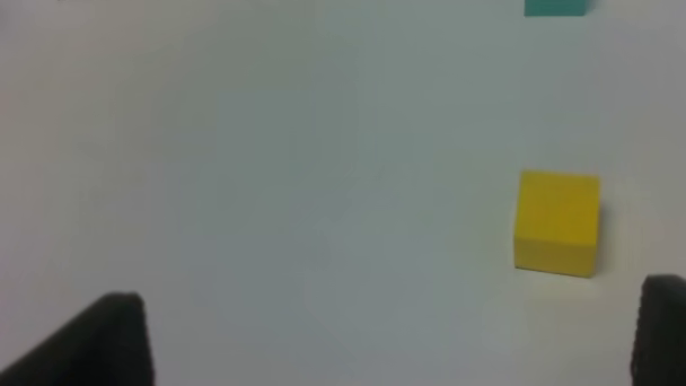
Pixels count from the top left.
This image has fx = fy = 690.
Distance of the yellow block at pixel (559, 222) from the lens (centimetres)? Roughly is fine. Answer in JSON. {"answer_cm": 35}
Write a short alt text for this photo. Gripper camera view of a small block on a pale surface
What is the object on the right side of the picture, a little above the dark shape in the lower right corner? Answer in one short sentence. It is a plain yellow block.
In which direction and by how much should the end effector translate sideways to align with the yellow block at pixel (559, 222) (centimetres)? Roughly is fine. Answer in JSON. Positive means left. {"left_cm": -10}
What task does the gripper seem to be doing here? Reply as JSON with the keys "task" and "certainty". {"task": "possibly moving in to pick up or arrange small objects on a pale surface", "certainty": "low"}
